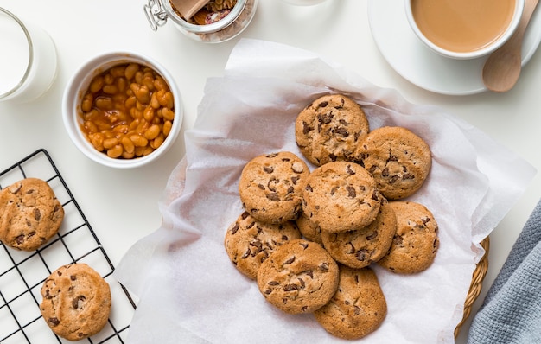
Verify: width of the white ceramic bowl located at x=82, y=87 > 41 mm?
Yes.
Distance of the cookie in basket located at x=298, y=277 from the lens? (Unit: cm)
About 72.0 cm.
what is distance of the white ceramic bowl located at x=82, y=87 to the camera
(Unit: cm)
The depth is 77.4 cm.
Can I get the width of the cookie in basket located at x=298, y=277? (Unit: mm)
Something like 61 mm.
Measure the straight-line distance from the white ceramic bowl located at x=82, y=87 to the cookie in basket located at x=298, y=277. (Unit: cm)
I get 23.4 cm.
